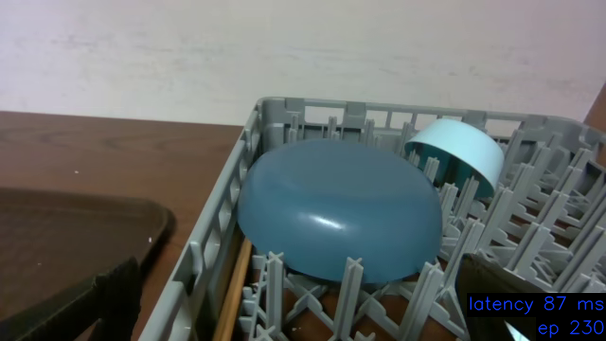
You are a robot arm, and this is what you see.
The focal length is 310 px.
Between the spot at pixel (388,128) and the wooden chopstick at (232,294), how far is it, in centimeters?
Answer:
34.2 cm
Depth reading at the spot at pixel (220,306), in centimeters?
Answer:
23.9 cm
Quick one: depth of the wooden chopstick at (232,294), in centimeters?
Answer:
25.3 cm
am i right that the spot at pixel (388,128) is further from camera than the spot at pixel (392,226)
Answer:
yep
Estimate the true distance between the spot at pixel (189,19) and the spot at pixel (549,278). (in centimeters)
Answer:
60.4 cm
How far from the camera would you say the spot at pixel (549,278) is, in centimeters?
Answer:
30.2 cm
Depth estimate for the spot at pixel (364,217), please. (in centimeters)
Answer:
23.2 cm
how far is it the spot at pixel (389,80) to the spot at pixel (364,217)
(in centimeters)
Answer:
39.6 cm
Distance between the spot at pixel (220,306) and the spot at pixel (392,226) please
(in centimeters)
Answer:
14.7 cm
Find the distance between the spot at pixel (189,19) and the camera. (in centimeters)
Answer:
51.7 cm
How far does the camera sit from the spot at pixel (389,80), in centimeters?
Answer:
55.7 cm
